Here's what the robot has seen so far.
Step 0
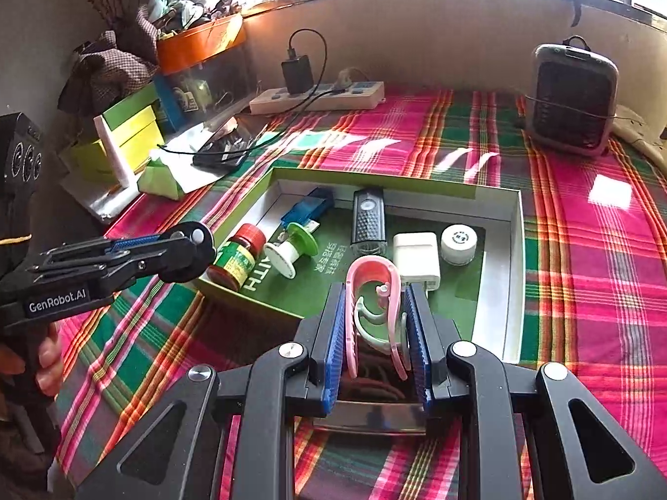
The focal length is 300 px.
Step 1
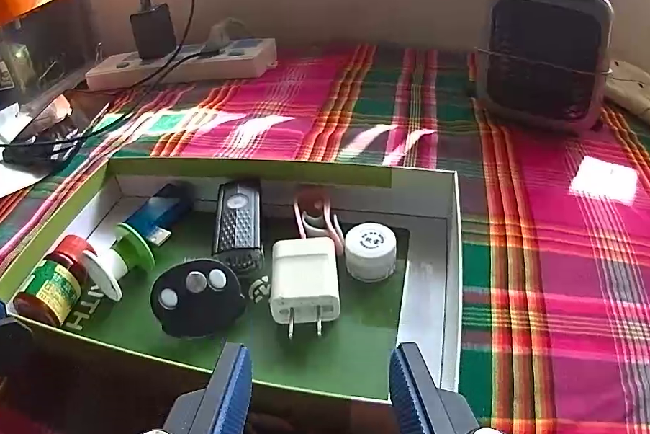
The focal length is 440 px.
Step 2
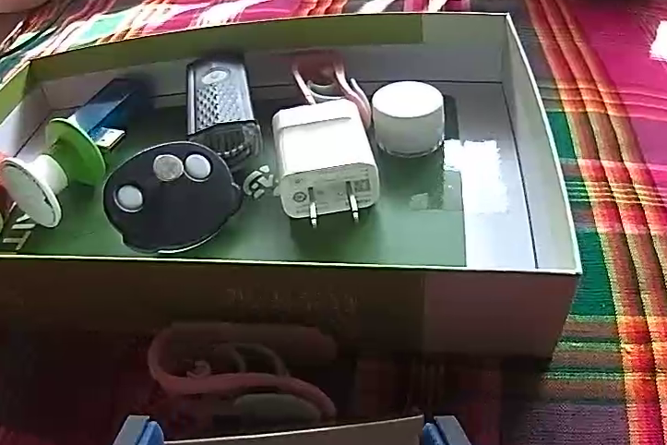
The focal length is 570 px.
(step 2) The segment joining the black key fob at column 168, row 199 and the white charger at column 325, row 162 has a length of 5.4 cm.
